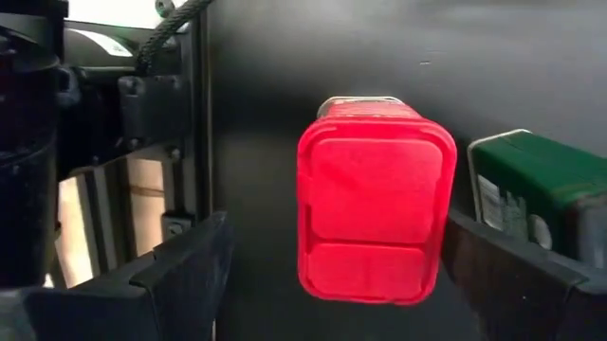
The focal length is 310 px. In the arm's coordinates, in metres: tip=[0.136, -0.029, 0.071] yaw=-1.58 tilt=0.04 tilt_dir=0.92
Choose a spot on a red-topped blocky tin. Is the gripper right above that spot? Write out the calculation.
Red-topped blocky tin: at (374, 213)
Going straight down, the gripper lands at: (334, 227)
Gap right in the picture ≈ 0.011 m
Gap up in the picture ≈ 0.013 m
Picture right, in the arm's axes = (cos(yaw), sin(yaw)) = (cos(-1.58), sin(-1.58)) = (-0.009, -1.000)
Picture up, in the arm's axes = (-sin(yaw), cos(yaw)) = (1.000, -0.009)
Move = gap right × picture right + gap up × picture up = 0.011 × (-0.009, -1.000) + 0.013 × (1.000, -0.009) = (0.013, -0.011) m
Target = tip + move = (0.136, -0.029) + (0.013, -0.011) = (0.149, -0.040) m
Length of the move = √(0.013² + (-0.011)²) = 0.017 m
Lined up (within 0.02 m)? 0.017 < 0.02, so yes
